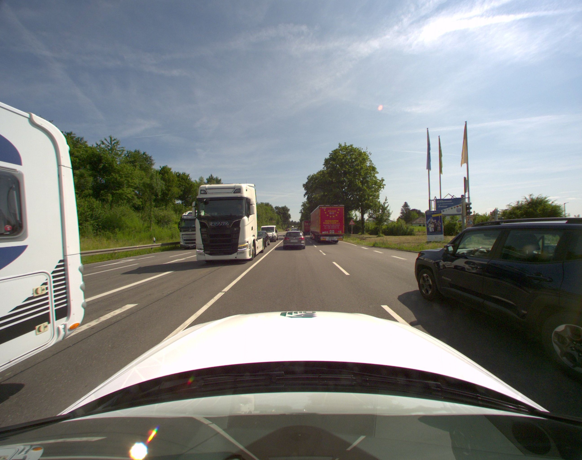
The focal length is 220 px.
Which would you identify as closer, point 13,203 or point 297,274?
point 13,203

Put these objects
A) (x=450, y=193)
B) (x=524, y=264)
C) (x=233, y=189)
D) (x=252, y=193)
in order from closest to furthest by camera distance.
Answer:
(x=524, y=264)
(x=233, y=189)
(x=252, y=193)
(x=450, y=193)

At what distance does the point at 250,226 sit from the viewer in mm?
10530

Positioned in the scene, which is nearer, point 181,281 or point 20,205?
point 20,205

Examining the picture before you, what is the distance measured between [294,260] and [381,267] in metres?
4.12

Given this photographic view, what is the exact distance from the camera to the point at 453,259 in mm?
3950

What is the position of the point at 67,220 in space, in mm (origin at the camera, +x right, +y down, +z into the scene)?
(-2391, -82, 2288)

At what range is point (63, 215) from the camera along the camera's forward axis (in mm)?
2262

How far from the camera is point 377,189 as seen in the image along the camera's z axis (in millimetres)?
45072

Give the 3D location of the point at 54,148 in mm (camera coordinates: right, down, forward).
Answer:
(-2425, -800, 2195)

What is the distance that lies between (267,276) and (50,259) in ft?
17.5

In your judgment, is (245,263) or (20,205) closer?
(20,205)

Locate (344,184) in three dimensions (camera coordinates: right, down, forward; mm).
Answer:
(10364, -9023, 45351)

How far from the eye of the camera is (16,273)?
1867 mm

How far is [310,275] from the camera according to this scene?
7.37 meters

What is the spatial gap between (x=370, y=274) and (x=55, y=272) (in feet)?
23.9

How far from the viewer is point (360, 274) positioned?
738 cm

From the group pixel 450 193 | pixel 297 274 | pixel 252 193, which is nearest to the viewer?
pixel 297 274

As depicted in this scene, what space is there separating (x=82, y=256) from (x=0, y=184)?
2.93 ft

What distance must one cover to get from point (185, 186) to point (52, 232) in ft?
186

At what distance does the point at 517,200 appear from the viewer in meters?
27.8

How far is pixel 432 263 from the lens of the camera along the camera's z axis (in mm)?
4421

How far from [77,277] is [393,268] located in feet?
28.3
